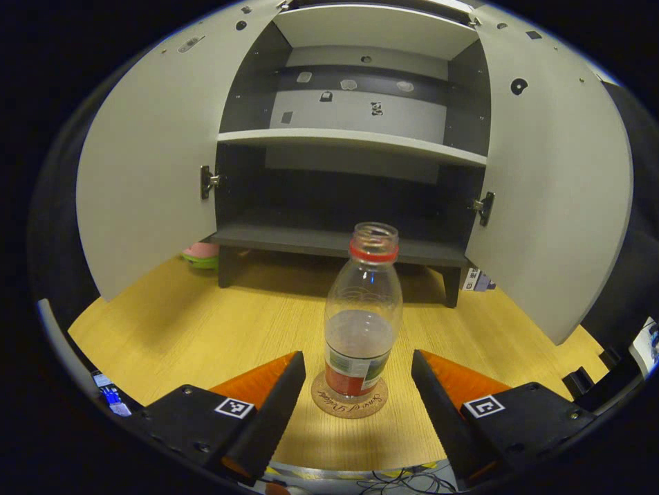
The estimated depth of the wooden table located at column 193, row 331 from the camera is 28.8 cm.
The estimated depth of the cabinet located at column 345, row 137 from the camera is 28.4 cm.
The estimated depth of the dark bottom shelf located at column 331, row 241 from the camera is 34.9 cm.
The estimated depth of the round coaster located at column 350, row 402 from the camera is 18.8 cm.
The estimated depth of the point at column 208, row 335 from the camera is 28.7 cm.
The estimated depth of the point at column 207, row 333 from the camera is 29.0 cm.
